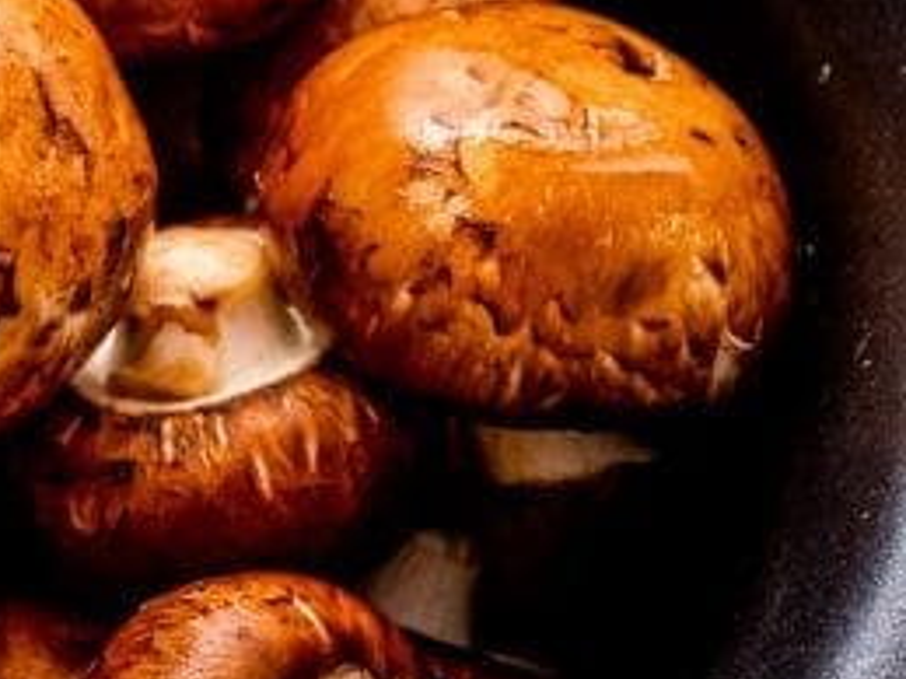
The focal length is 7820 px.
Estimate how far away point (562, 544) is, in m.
0.816
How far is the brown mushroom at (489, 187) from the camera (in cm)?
79.2
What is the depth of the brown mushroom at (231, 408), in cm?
81.0
